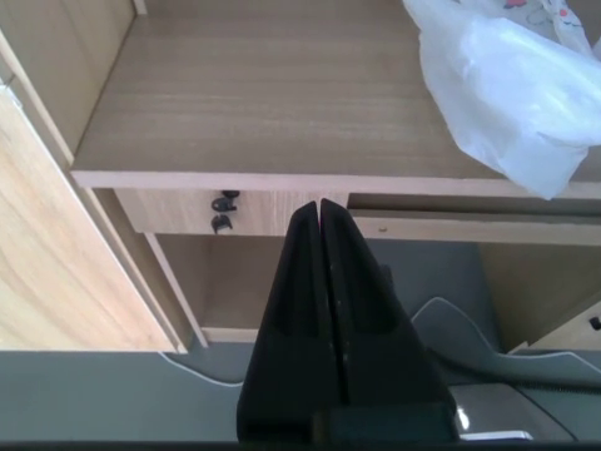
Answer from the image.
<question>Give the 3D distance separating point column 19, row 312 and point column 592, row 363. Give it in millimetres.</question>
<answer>1365</answer>
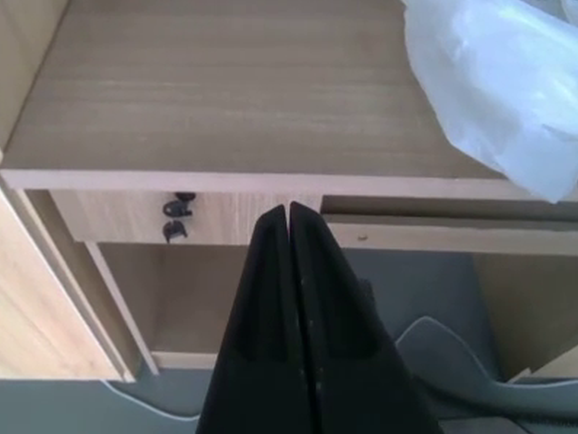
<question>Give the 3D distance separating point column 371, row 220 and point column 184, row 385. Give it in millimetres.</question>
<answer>662</answer>
